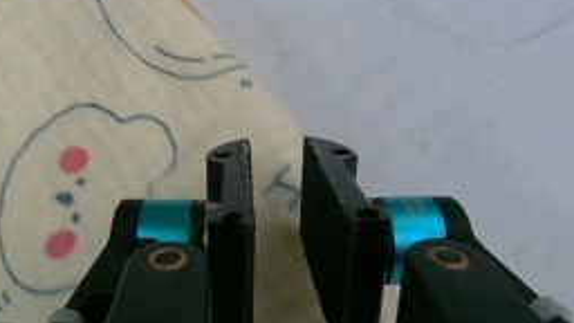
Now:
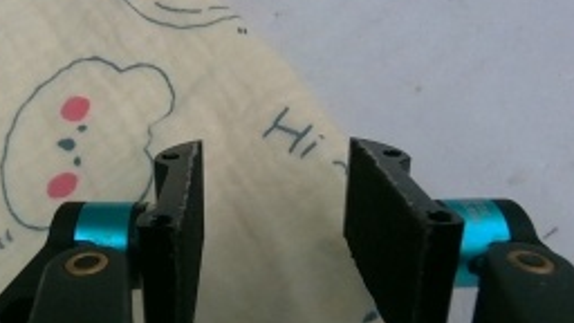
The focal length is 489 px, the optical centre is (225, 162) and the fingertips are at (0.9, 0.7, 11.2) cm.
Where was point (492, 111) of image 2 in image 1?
[498, 174]
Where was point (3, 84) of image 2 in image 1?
out of view
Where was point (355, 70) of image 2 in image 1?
[360, 123]
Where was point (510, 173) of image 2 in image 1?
[514, 245]
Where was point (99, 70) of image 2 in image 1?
[98, 119]
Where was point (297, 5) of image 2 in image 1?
[302, 46]
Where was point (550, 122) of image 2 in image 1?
[557, 189]
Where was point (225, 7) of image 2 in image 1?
[229, 56]
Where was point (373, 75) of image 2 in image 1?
[378, 129]
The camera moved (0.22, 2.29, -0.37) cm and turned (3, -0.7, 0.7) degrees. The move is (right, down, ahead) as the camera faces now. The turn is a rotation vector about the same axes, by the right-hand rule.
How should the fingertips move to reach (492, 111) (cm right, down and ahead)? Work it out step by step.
Same point in image 1: (498, 174)
Lens distortion: small
Corrected for the turn = (498, 174) rotated by (-3, 0.7, -0.7) degrees = (507, 196)
Shift in y = 196 - 111 = 85 px
Pixels from centre = 196 - 162 = 34 px
Depth = (focal length · move down - pixels from centre · move ahead) / shift = (489 · 2.29 - 34 · (-0.37)) / 85 = (1119.81 - (-12.58)) / 85 = 1132.39 / 85 = 13.3 cm
Right of the camera = (x - centre x) · depth / focal length = (492 - 225) · 13.3 / 489 = 7.3 cm
Down from the camera = (y - centre y) · depth / focal length = (111 - 162) · 13.3 / 489 = -1.4 cm
From the fingertips = (right, down, depth) - fingertips = (7.3, -1.4, 13.3) - (0.9, 0.7, 11.2) = (6.4, -2.1, 2.1) cm
Between the fingers? no
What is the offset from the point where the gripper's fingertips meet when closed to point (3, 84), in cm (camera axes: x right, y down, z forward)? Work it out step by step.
Same point in image 1: out of view, so can't triangulate
Estimated depth ≈ 15.4 cm
Right of the camera = (x - centre x) · depth / focal length = (3 - 225) · 15.4 / 489 = -7.0 cm
Down from the camera = (y - centre y) · depth / focal length = (84 - 162) · 15.4 / 489 = -2.5 cm
From the fingertips = (right, down, depth) - fingertips = (-7.0, -2.5, 15.4) - (0.9, 0.7, 11.2) = (-7.9, -3.2, 4.2) cm
Between the fingers? no
